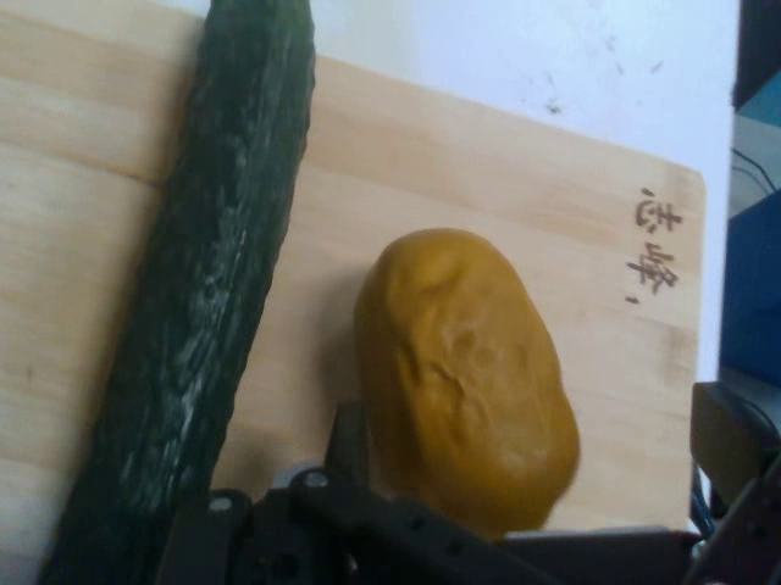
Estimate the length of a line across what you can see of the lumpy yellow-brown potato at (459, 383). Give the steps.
Actual span ≈ 5.8 cm
Edge pixels: (362, 397), (559, 370)
Span in pixels = √((559 − 362)² + (397 − 370)²) = 199 px
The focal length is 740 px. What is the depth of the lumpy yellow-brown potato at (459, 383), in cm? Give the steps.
Distance = focal length × actual span ÷ span in pixels = 740 × 5.8 ÷ 199 = 21.6 cm
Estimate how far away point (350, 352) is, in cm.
25.0
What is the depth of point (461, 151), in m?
0.28
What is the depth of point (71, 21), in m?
0.26
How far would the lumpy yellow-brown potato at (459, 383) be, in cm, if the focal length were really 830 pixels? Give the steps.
Distance = focal length × actual span ÷ span in pixels = 830 × 5.8 ÷ 199 = 24.2 cm
